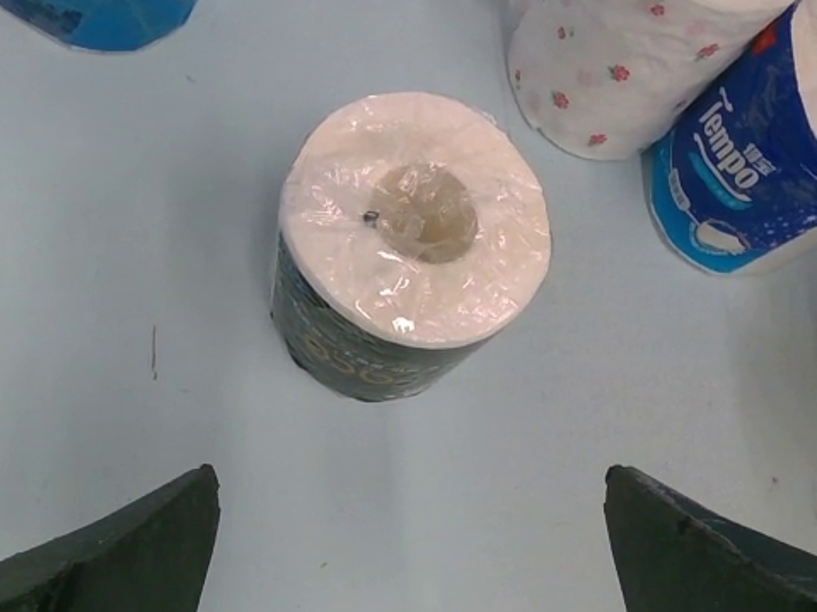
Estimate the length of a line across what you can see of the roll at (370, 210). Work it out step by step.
Real size ≈ 9.5 cm
Edge pixels: (311, 135), (478, 347)
Apparent size = √((478 − 311)² + (347 − 135)²) = 270 px
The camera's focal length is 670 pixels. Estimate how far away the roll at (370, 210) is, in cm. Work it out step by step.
Distance from the camera = focal length × real size ÷ apparent size = 670 × 9.5 ÷ 270 = 23.6 cm
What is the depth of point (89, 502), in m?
0.282
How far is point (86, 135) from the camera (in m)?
0.314
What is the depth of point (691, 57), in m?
0.306
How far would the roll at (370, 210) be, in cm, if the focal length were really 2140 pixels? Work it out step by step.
Distance from the camera = focal length × real size ÷ apparent size = 2140 × 9.5 ÷ 270 = 75.3 cm
